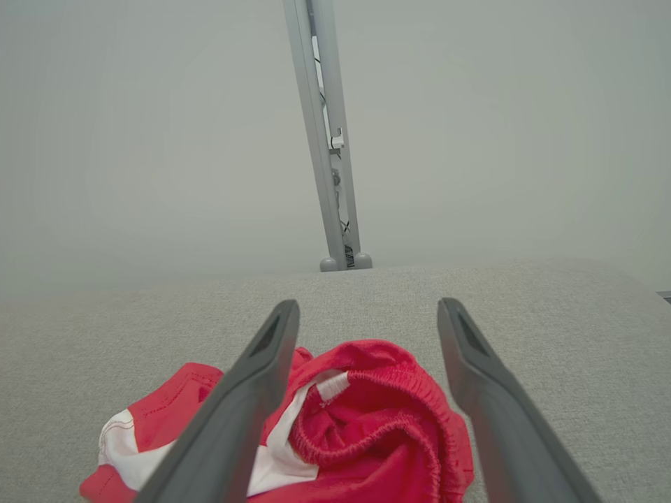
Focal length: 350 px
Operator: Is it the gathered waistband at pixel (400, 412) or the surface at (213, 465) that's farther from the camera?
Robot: the gathered waistband at pixel (400, 412)
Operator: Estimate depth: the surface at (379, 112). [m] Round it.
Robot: 0.64 m
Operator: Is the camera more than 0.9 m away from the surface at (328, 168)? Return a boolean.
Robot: false
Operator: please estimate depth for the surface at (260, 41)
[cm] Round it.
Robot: 61 cm
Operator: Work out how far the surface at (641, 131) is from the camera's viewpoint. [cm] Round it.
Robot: 60 cm
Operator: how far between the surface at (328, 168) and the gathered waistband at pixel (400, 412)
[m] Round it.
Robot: 0.58 m
